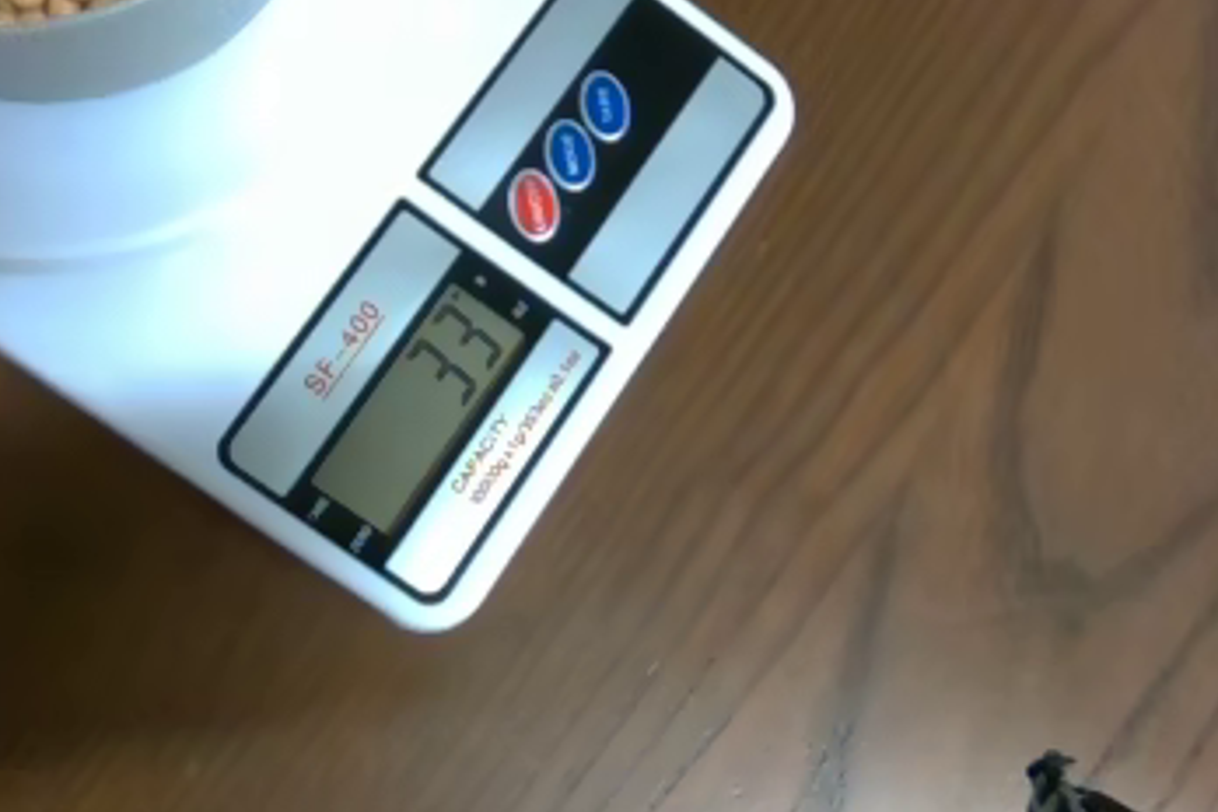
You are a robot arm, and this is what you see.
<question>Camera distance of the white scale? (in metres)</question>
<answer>0.238</answer>
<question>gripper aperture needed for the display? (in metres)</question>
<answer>0.020</answer>
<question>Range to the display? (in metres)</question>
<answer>0.239</answer>
